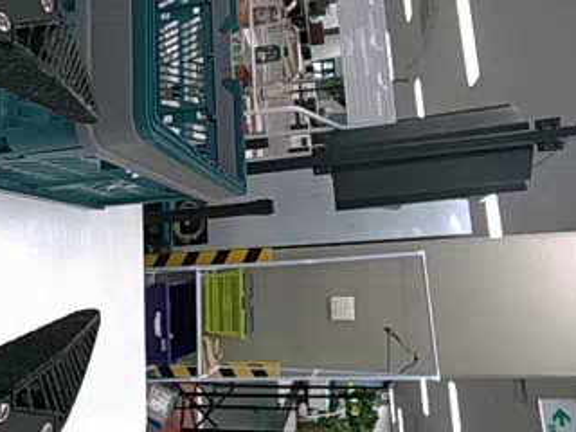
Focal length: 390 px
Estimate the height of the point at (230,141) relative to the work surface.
22.1 cm
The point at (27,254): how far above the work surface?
0.0 cm
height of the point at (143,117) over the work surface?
24.2 cm
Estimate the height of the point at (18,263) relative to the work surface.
0.0 cm
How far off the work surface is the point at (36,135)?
14.9 cm
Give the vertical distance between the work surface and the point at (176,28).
13.2 cm
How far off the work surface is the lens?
38.1 cm
